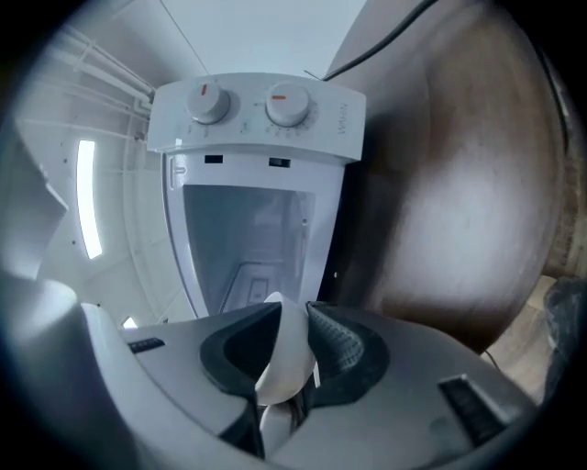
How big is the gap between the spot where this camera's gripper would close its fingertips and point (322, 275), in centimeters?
11.9

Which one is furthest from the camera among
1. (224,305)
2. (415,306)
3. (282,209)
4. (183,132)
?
(282,209)

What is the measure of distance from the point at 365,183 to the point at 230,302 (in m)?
0.377

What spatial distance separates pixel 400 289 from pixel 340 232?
11.9 centimetres

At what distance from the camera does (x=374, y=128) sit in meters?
0.116

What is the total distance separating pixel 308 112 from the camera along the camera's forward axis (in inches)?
4.18

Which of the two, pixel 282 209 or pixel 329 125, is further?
pixel 282 209

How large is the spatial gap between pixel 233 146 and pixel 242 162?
0.025 meters

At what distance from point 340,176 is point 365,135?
59 millimetres

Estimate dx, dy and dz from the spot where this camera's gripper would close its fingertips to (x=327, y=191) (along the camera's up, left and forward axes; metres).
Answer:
(0.105, -0.048, 0.060)

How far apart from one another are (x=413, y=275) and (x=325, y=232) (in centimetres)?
12.1

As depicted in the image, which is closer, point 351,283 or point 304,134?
point 304,134

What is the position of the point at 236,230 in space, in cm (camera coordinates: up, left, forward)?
(0.6, 18.8, 42.3)

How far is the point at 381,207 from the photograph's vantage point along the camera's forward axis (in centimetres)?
11.7

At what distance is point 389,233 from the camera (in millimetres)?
107

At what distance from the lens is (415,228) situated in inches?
3.20

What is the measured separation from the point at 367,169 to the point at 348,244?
9.5 centimetres

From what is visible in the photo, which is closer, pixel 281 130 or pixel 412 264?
pixel 412 264

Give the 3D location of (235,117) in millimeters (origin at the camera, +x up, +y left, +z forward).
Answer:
(108, 56, 101)

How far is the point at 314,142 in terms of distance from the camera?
0.393 ft

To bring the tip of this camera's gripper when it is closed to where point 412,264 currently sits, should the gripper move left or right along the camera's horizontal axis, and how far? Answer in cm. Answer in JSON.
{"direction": "right", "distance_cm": 9.2}

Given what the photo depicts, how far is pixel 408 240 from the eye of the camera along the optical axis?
3.42 inches

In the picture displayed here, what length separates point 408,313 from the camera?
0.252ft

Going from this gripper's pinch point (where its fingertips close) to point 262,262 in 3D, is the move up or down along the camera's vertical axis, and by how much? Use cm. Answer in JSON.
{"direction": "down", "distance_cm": 5.8}

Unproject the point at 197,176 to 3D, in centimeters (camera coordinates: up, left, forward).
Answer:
(6.9, 12.0, 14.4)

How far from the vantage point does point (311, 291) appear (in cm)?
22.7

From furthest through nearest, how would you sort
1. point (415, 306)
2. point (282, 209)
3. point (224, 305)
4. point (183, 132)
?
point (282, 209), point (224, 305), point (183, 132), point (415, 306)
